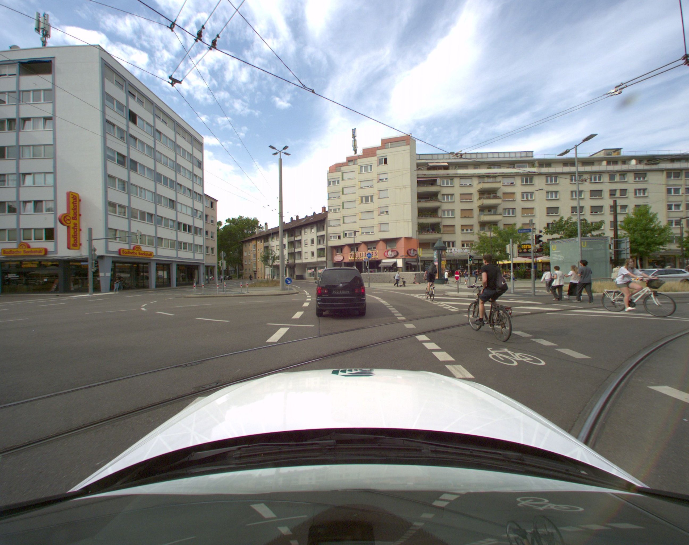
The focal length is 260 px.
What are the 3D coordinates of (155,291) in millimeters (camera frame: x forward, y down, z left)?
(27172, 2128, 20379)

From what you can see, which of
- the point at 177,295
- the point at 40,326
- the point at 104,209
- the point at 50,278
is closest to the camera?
the point at 40,326

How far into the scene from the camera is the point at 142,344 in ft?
18.7

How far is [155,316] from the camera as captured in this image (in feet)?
30.3

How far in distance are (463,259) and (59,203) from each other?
53448 millimetres

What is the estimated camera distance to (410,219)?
4165cm

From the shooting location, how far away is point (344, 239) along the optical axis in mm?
49453

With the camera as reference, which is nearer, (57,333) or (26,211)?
(57,333)

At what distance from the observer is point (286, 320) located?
8395 mm

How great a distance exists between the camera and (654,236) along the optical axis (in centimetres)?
2611

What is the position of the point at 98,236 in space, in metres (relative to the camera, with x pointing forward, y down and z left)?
(26.17, -3.39, 25.47)

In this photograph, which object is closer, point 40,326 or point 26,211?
point 40,326

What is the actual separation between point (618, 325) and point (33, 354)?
43.7 feet

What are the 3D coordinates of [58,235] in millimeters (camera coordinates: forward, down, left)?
(26241, -3537, 29595)

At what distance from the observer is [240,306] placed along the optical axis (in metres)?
11.6

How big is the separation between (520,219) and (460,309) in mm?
44805

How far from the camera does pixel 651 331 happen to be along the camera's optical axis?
607cm

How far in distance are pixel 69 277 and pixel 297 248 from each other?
1561 inches

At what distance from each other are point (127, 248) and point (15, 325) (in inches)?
1022

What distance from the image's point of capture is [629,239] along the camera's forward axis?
25.0 m

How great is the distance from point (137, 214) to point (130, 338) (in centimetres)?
3247

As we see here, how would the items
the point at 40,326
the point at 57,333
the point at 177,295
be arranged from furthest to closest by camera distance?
the point at 177,295
the point at 40,326
the point at 57,333

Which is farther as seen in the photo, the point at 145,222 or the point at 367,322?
the point at 145,222
